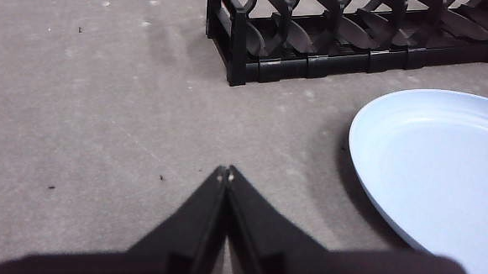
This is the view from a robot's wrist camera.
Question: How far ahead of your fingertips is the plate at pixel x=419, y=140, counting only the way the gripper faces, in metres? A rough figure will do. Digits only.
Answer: 0.17

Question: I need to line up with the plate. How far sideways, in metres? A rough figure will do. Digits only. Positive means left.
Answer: -0.16

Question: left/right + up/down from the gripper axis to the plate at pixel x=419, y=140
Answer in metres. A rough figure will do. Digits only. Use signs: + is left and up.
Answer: -0.16, -0.07

